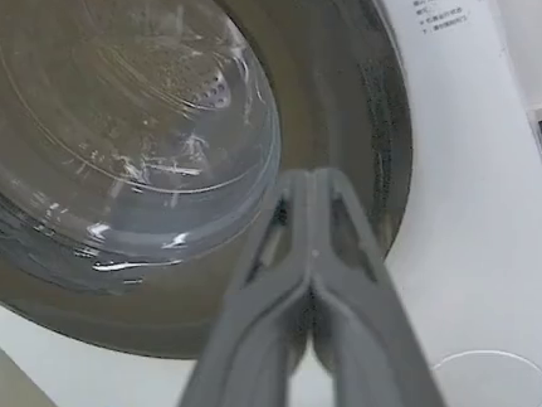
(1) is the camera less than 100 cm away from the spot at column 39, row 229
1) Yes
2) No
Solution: 1
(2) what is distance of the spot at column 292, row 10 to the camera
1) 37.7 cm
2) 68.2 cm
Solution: 1
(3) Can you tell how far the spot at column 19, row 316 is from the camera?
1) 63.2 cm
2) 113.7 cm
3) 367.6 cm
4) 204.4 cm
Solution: 1
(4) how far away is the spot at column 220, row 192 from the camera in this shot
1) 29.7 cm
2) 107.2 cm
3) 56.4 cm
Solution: 3
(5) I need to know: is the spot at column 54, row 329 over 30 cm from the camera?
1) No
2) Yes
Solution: 2
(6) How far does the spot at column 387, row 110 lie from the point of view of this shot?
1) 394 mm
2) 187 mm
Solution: 1
